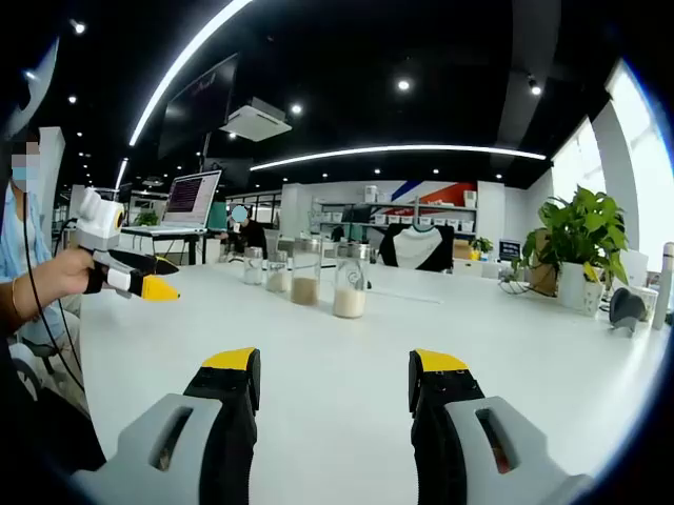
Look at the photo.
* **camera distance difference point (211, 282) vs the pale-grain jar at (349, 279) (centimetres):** 13.9
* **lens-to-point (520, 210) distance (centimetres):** 365.6
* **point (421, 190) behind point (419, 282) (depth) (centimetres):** 425.5
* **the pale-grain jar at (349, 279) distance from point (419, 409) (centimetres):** 28.5
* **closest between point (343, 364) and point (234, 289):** point (343, 364)
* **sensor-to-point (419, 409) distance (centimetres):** 6.5
